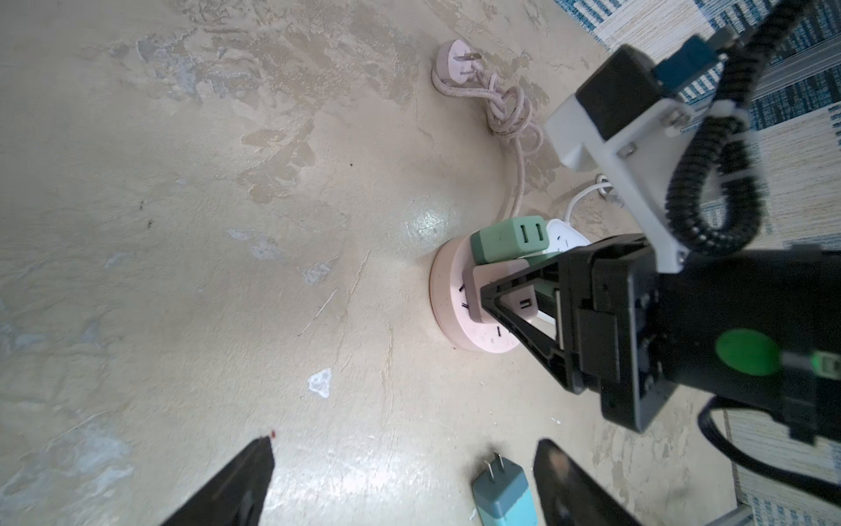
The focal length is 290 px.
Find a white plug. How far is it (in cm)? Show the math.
Position in the image: (457, 59)
Edge pixels: (439, 78), (469, 47)
Size in pixels = √((469 − 439)² + (78 − 47)²) = 43 px
Real size ≈ 4.0 cm
Depth = focal length × real size / size in pixels = 290 × 4.0 / 43 = 27.0 cm
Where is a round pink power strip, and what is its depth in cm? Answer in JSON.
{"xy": [474, 336], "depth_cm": 23.3}
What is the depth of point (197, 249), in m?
0.18
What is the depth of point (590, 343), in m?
0.13
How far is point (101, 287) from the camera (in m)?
0.15
